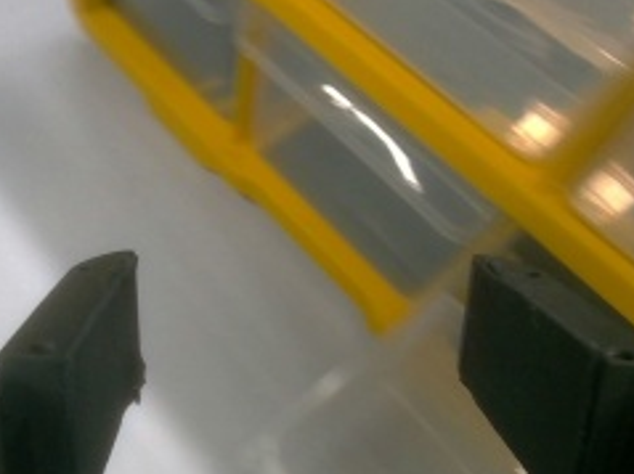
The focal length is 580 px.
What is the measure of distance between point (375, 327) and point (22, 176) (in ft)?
0.61

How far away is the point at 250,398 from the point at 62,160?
6.05 inches

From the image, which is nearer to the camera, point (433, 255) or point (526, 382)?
point (526, 382)

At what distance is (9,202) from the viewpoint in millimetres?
263

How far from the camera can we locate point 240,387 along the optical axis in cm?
24.0

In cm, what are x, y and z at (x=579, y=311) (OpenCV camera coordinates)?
(3.6, 1.0, 8.5)

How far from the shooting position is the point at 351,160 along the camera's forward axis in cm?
23.3

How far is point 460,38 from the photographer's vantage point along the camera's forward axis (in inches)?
6.69

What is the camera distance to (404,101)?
0.18 meters

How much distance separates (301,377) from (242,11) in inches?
5.89

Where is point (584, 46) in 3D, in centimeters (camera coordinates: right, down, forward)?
(6.5, -4.7, 15.1)

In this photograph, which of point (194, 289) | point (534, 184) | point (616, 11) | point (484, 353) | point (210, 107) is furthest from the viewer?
point (210, 107)

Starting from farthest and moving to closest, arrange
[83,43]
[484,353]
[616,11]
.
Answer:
1. [83,43]
2. [616,11]
3. [484,353]

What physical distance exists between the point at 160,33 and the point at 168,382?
0.18 metres

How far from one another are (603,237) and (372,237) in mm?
101

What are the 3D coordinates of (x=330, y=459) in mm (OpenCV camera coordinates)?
(5, 90, 233)

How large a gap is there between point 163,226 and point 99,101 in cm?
8.8

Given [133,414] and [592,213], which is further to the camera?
[133,414]

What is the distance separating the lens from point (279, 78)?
0.21 m

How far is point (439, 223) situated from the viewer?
0.620 feet

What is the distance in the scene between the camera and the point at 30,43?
12.50 inches

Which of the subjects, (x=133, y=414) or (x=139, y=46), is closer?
(x=133, y=414)

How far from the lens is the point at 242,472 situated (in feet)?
0.73
